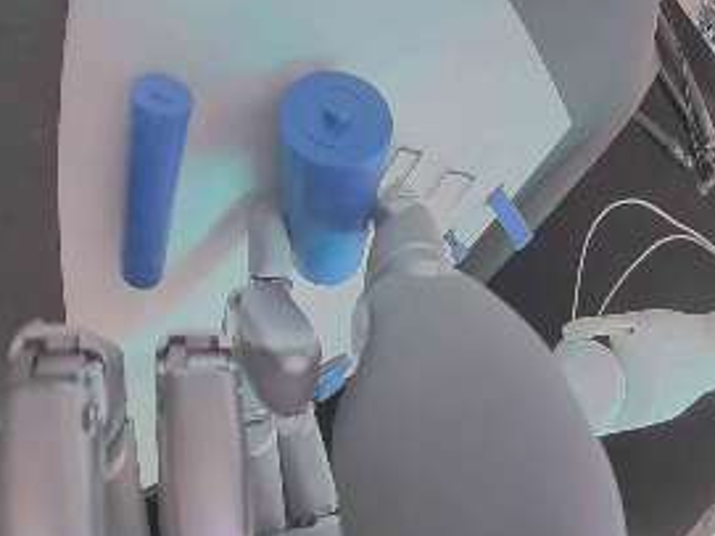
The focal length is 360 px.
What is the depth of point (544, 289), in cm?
68.6
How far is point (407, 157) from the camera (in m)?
0.14
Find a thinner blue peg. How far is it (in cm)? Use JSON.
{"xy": [156, 172], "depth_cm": 7.3}
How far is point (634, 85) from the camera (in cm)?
37.3
